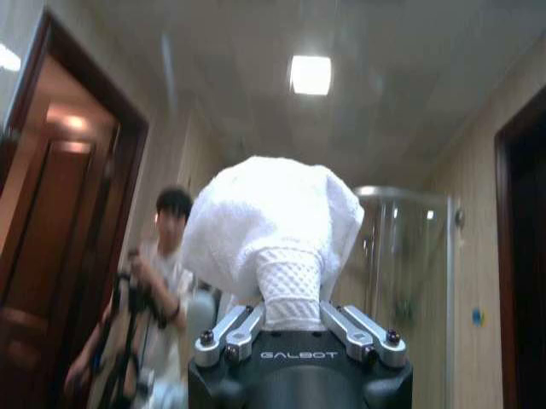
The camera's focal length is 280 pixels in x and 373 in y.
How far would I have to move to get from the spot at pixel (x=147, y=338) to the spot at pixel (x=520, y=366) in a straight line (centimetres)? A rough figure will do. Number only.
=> 167
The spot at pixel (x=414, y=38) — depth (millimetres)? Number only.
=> 1375
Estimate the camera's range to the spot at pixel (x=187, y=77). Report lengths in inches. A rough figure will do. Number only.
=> 73
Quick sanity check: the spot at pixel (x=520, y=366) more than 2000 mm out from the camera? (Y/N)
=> N
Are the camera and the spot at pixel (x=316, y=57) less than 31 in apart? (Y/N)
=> N
